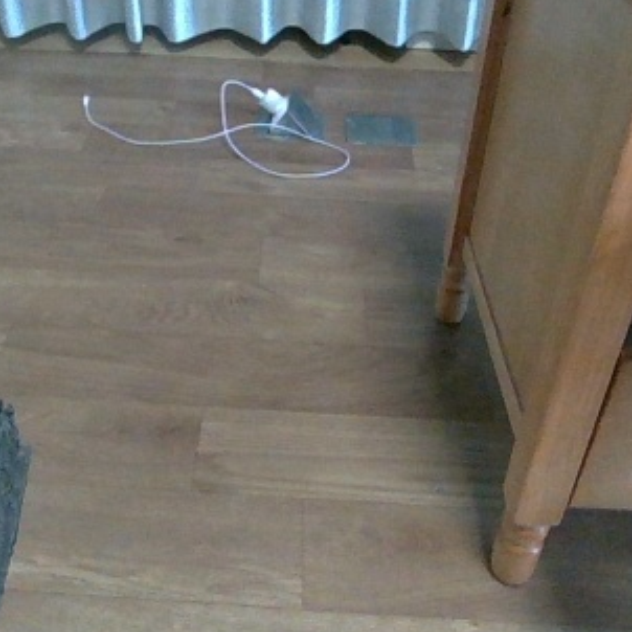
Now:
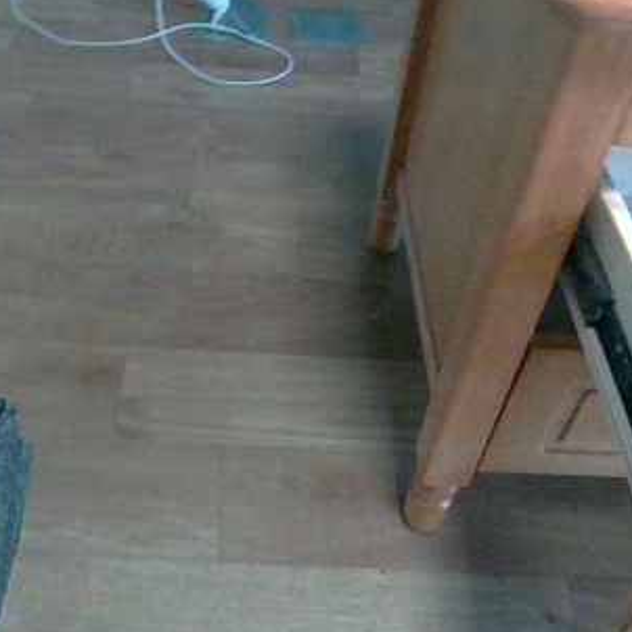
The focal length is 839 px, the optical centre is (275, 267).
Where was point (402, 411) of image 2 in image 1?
[481, 468]
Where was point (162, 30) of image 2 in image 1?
[226, 129]
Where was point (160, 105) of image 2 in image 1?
[225, 195]
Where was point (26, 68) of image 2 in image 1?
[99, 163]
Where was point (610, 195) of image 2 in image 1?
out of view
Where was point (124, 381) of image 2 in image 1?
[201, 439]
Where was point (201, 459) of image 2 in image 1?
[281, 512]
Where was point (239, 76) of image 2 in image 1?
[300, 169]
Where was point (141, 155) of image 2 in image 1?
[209, 238]
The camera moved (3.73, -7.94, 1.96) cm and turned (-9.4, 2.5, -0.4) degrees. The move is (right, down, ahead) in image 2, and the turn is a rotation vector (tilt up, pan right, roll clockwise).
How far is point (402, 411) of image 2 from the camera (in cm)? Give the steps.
Same point in image 1: (481, 468)
Lens distortion: small
With the camera's turn undone = (481, 468) rotated by (9.4, -2.5, 0.4) degrees = (437, 327)
Shift in y = 327 − 411 = -84 px
Pixels from centre = 327 − 267 = 60 px
Depth = (focal length × move down − pixels from centre × move ahead) / shift = (839 × (-7.94) − 60 × 1.96) / (-84) = (-6661.66 − 117.6) / (-84) = -6779.26 / (-84) = 80.7 cm
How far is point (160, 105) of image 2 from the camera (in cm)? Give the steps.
Same point in image 1: (225, 195)
Lens distortion: small
With the camera's turn undone = (225, 195) rotated by (9.4, -2.5, 0.4) degrees = (187, 52)
Shift in y = 52 − 105 = -53 px
Pixels from centre = 52 − 267 = -215 px
Depth = (focal length × move down − pixels from centre × move ahead) / shift = (839 × (-7.94) − (-215) × 1.96) / (-53) = (-6661.66 − (-421.4)) / (-53) = -6240.26 / (-53) = 117.7 cm
